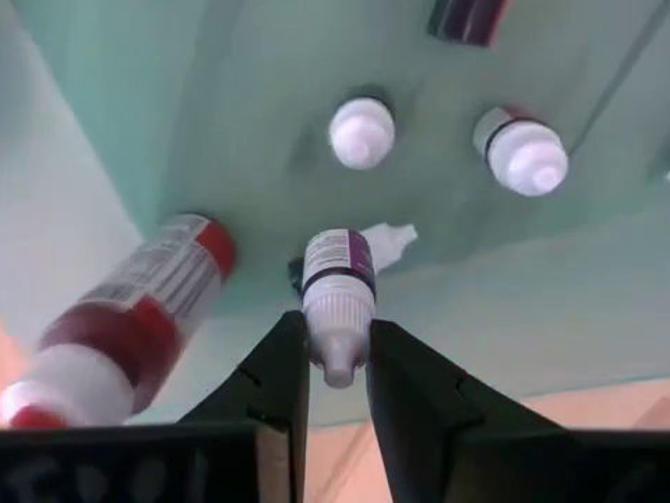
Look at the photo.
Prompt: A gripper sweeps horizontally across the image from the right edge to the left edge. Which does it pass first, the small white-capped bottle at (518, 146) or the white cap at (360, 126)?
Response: the small white-capped bottle

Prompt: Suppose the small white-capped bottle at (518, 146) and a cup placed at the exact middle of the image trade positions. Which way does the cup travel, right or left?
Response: right

